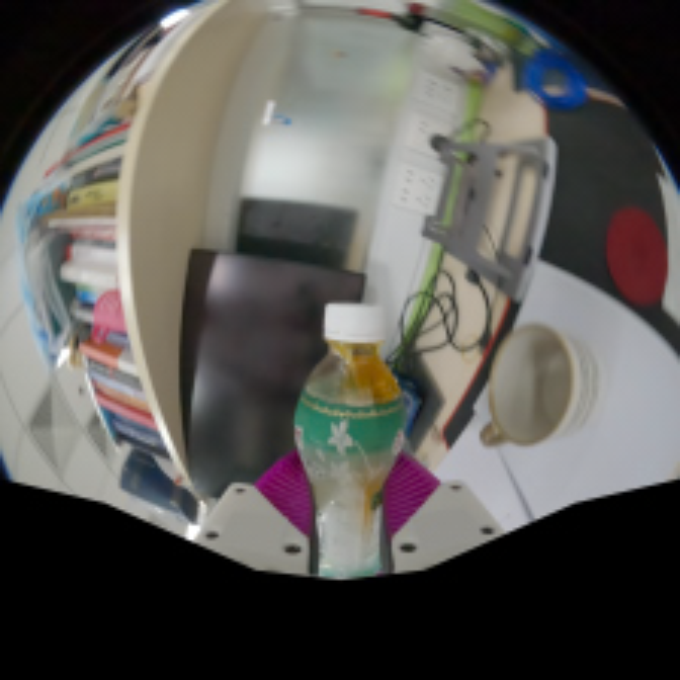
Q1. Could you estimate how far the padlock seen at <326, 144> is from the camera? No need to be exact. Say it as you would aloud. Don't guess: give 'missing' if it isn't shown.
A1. missing

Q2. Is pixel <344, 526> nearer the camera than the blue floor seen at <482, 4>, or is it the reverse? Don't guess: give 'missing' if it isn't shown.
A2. missing

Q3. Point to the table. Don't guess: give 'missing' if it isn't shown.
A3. <487, 456>

